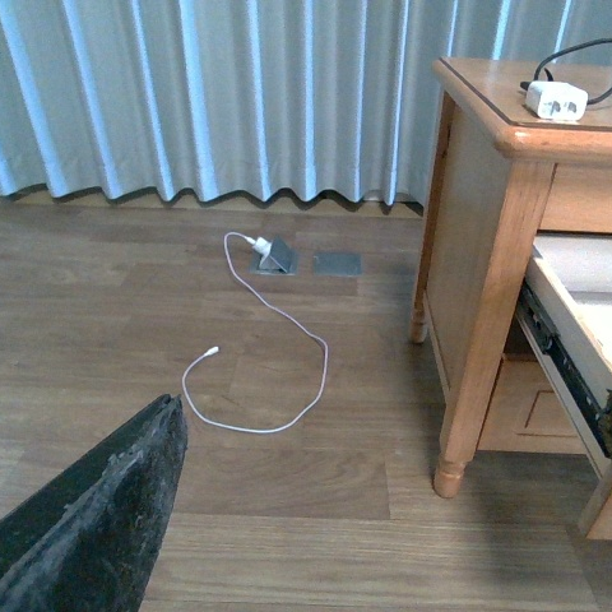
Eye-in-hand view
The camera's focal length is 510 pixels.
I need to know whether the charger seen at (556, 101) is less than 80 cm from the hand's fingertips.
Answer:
Yep
